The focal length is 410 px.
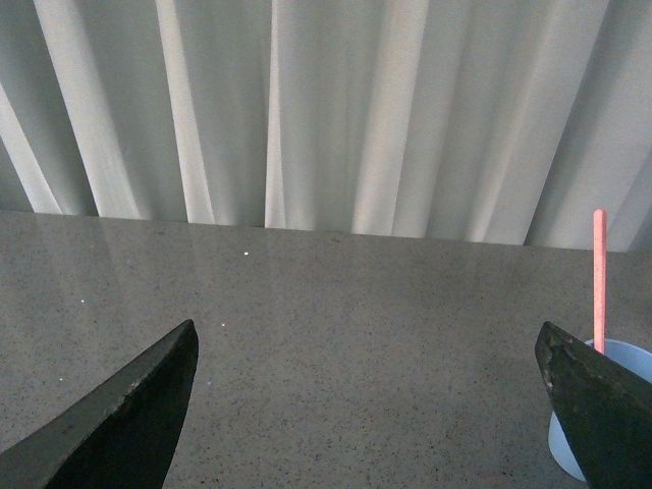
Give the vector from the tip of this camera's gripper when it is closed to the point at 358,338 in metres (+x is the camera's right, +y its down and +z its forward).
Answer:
(0.029, 0.081, 0.373)

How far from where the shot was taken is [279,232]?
682 mm

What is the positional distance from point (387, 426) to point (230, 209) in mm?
444

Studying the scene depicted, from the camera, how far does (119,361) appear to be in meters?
0.433

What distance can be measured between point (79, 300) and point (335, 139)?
16.27 inches

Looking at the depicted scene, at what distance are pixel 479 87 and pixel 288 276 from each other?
0.370 m

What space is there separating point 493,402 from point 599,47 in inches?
18.14

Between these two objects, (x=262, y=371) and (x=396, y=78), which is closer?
(x=262, y=371)

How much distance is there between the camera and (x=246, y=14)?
1.744 ft

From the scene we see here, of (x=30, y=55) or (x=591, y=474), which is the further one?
(x=30, y=55)

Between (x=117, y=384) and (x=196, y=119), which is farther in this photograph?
(x=196, y=119)

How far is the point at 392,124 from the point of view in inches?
22.03

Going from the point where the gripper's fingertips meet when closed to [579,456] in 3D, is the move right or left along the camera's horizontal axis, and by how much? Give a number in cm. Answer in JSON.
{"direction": "right", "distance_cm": 4.5}

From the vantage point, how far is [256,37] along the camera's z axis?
0.549m

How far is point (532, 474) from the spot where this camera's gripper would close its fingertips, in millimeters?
335

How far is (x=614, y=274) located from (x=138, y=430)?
70.6 centimetres

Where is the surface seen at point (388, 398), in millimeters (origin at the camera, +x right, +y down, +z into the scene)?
(62, 147, 403)

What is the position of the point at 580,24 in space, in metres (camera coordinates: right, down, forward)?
(0.300, -0.266, 0.475)

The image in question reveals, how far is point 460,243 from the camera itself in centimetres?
66.7

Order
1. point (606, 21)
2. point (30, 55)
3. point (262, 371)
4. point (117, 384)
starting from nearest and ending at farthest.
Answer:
point (117, 384) → point (262, 371) → point (606, 21) → point (30, 55)

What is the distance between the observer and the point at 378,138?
22.80 inches

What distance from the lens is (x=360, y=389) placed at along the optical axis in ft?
1.351

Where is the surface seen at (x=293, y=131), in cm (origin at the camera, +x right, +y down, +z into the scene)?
(-4.6, -17.0, 58.4)

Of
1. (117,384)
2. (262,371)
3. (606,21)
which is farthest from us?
(606,21)

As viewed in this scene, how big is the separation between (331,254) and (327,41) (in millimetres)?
297

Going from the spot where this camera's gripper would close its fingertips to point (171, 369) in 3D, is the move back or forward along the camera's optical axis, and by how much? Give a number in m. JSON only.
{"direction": "back", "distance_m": 0.018}

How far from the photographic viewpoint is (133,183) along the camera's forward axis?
2.162 feet
